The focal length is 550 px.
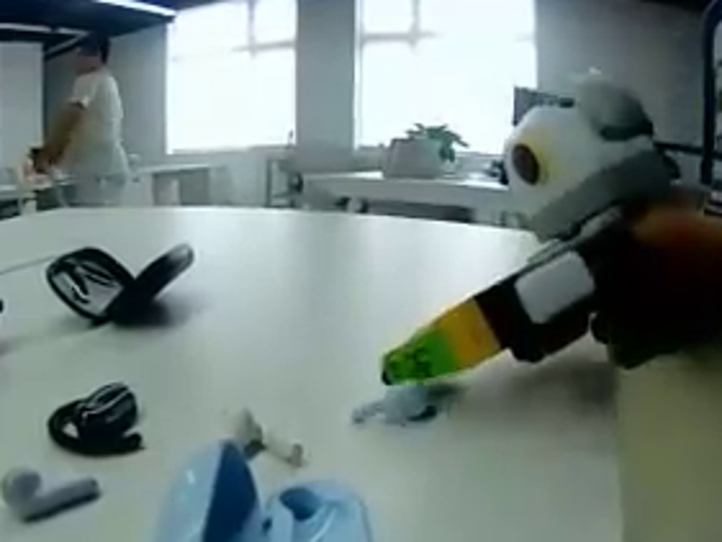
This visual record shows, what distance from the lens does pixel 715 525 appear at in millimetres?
1127

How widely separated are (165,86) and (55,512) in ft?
19.634

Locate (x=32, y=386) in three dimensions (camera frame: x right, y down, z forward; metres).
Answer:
(-0.165, 0.053, 0.232)

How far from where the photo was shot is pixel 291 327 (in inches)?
13.02

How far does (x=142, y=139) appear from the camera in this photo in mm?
5541

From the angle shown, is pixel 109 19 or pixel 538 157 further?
pixel 109 19

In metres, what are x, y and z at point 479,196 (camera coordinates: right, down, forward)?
(0.488, -0.315, 2.204)

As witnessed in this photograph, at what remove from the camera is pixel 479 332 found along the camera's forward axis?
21.7 cm

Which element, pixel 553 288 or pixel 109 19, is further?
pixel 109 19

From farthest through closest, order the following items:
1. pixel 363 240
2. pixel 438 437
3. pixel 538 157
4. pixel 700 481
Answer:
pixel 700 481 > pixel 363 240 > pixel 538 157 > pixel 438 437

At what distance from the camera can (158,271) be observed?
341mm

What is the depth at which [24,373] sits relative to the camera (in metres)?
0.246

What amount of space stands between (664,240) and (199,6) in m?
5.942

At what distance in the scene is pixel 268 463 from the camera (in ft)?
0.602

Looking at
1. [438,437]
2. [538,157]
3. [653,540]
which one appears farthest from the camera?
[653,540]

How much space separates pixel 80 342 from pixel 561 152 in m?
0.289

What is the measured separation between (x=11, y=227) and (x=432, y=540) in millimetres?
973

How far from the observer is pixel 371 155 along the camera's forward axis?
15.605 ft

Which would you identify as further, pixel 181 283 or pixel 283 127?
pixel 283 127

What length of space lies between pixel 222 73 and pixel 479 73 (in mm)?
2521

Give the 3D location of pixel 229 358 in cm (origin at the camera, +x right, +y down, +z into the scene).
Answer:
(-7.0, 4.6, 28.0)

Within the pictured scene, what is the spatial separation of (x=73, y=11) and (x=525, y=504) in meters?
6.193

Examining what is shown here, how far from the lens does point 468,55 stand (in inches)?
174.75
